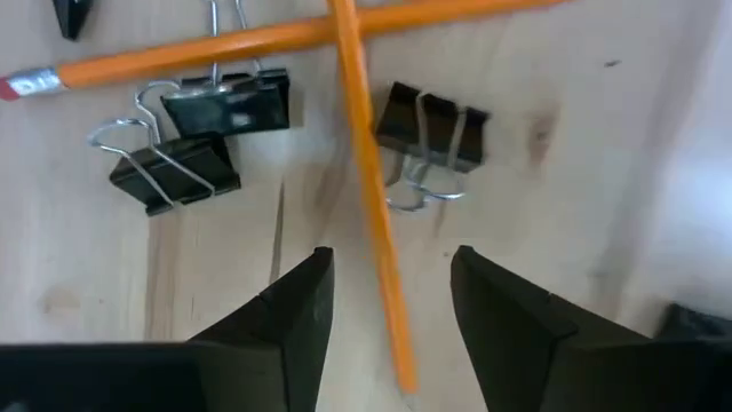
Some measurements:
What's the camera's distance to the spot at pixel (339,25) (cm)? Depth: 10.7 centimetres.
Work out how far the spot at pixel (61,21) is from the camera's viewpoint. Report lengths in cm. About 11.1 centimetres from the camera.
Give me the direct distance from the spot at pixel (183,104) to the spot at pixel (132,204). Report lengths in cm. Best guess: 4.6 centimetres.
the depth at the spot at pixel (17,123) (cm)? Around 12.1 centimetres.
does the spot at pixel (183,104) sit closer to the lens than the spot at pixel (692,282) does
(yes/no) Yes.
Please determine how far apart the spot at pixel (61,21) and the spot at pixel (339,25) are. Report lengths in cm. ~8.5 centimetres
